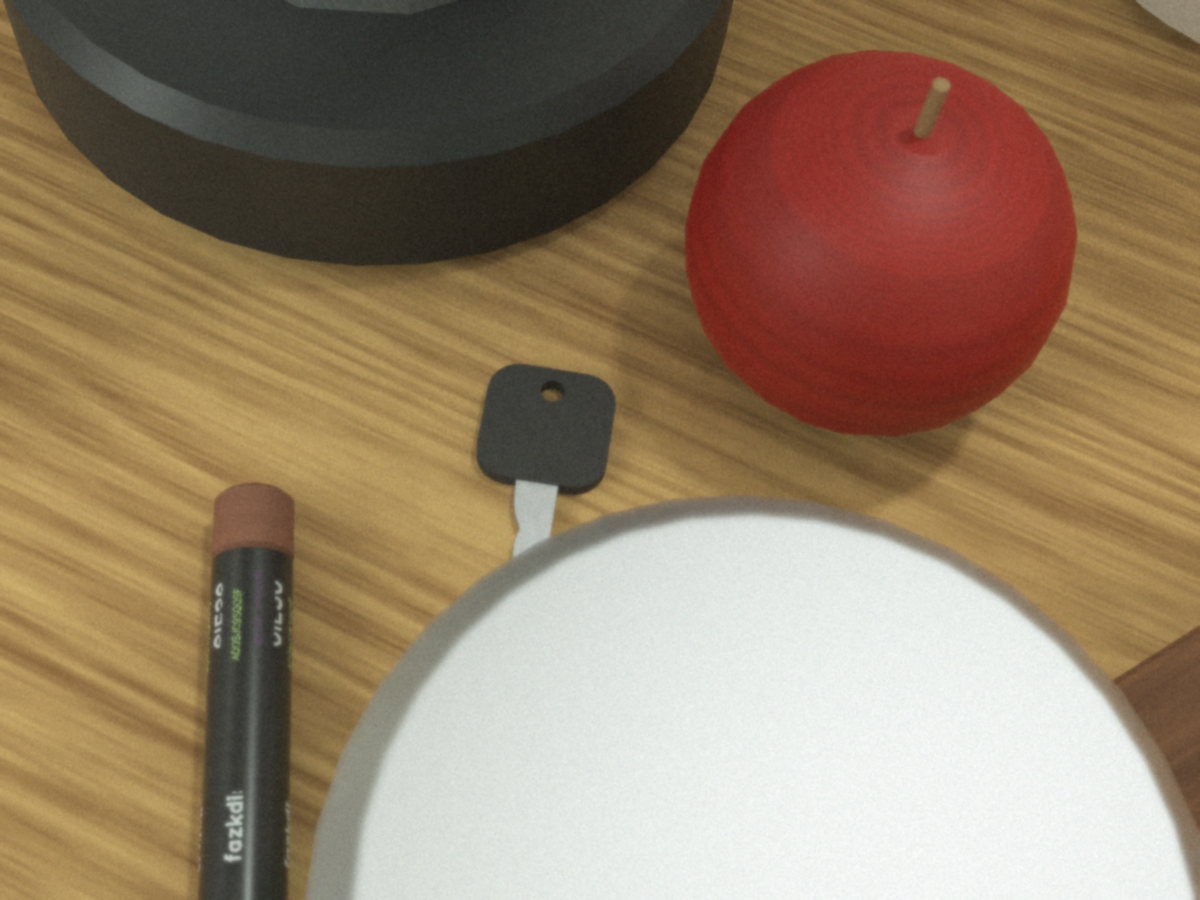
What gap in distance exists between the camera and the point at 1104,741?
0.134m

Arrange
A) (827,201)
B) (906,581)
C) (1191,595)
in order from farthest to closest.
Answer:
(1191,595) → (827,201) → (906,581)

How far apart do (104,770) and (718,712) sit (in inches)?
5.31

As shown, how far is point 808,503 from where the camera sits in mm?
147

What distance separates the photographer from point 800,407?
9.84 inches

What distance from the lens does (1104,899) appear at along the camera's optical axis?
0.128m

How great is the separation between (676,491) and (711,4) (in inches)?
3.27

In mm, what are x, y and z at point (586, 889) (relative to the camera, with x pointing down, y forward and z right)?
(34, 125, -1)

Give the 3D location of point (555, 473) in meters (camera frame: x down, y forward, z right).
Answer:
(0.004, 0.263, -0.007)

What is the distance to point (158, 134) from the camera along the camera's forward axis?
0.258 meters

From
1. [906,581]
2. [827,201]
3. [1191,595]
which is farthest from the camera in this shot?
[1191,595]

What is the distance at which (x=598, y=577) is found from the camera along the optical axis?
0.451 ft

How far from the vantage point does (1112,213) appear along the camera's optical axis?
0.302 meters

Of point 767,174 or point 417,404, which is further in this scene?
point 417,404

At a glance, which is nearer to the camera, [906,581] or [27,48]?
[906,581]

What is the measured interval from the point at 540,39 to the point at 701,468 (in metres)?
0.075

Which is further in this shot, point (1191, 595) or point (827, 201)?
point (1191, 595)

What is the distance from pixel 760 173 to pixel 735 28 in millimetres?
88

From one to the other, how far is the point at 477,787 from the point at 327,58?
0.161m

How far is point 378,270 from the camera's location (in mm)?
282

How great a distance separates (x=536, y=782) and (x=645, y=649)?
15 millimetres

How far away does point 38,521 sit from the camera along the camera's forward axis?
0.254 metres

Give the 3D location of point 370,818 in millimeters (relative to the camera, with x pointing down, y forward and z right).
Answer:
(29, 126, -18)
